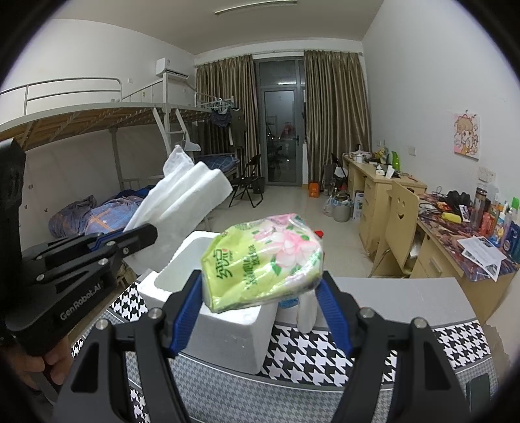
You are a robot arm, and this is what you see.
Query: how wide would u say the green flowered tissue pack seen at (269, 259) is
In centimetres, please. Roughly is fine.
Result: approx. 7 cm
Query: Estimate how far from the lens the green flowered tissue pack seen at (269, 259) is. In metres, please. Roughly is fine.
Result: approx. 0.11 m
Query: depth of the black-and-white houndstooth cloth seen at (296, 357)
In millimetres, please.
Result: approx. 279 mm
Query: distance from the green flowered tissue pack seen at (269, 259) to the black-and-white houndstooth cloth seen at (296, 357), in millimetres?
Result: approx. 277 mm
